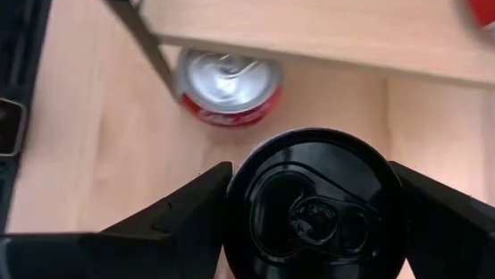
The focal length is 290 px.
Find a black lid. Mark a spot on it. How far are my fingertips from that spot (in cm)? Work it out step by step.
Where the fingertips would meet: at (311, 171), depth ≈ 10.9 cm
Black lid: at (316, 226), depth ≈ 8.4 cm
Forward = object depth - fingertip depth = 8.4 - 10.9 = -2.5 cm
Right of the fingertips ≈ -0.1 cm
Down from the fingertips ≈ 1.2 cm
Distance = √(forward² + right² + down²) = √((-2.5)² + (-0.1)² + 1.2²) = 2.8 cm
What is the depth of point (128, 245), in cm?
4.6
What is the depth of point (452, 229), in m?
0.068
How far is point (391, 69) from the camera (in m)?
0.150
